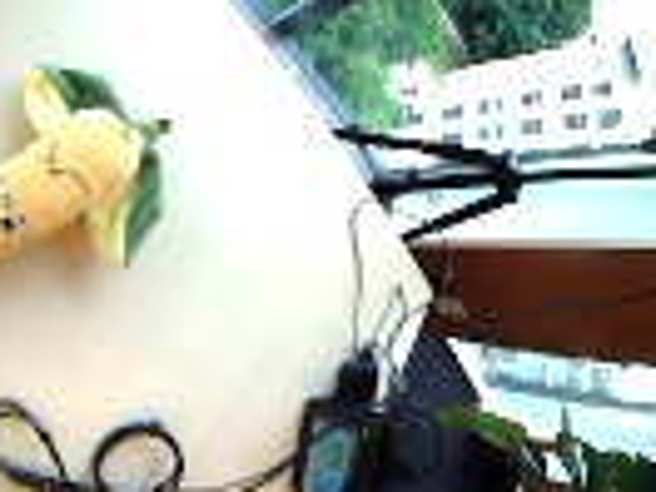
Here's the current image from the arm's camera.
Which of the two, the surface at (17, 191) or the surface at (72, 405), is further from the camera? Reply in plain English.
My answer is the surface at (72, 405).
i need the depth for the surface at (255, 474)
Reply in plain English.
It's roughly 39.8 cm from the lens.
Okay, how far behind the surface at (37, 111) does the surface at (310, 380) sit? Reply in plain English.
By about 25.1 cm.
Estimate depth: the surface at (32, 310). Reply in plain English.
Depth: 22.5 cm.
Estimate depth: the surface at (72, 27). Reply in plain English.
Its depth is about 23.9 cm.
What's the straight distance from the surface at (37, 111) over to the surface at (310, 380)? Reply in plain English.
That's roughly 42.0 cm.
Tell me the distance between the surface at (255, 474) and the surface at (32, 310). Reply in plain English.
It's about 31.8 cm.
